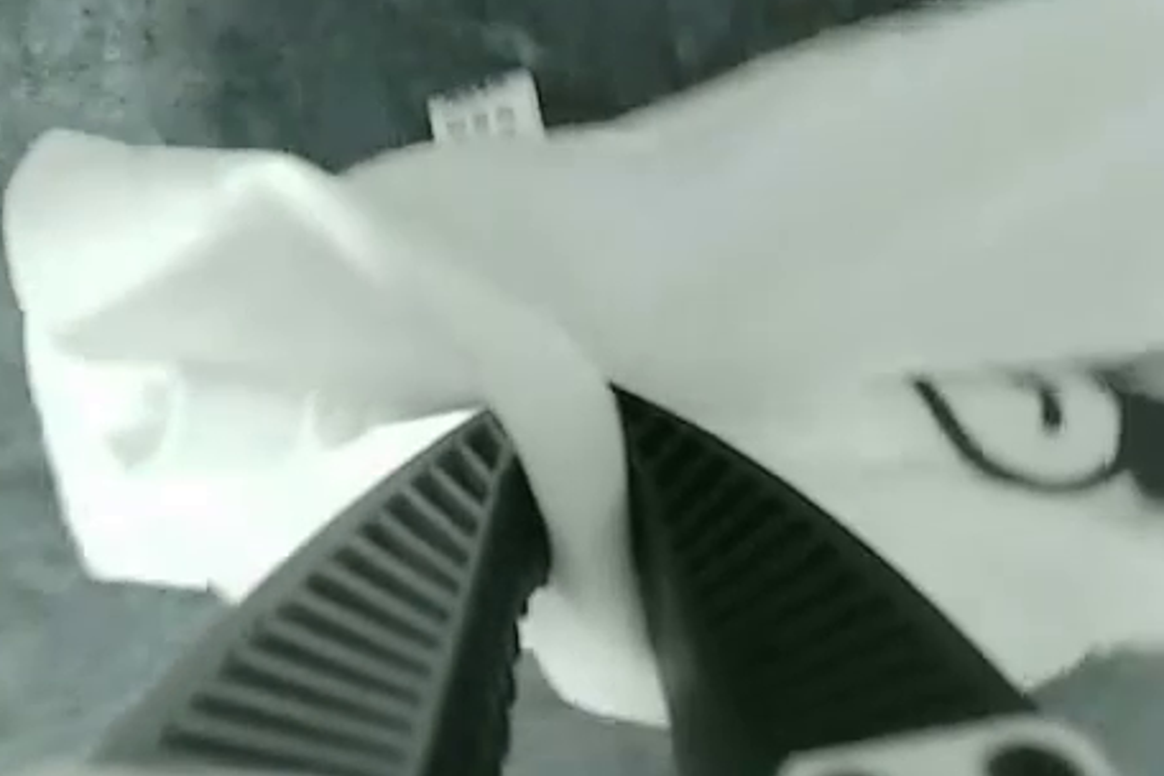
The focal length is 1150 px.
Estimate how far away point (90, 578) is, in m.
0.195
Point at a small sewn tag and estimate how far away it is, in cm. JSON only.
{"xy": [481, 111], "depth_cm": 16.2}
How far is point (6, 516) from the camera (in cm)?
18.9
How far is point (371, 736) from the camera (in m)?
0.080
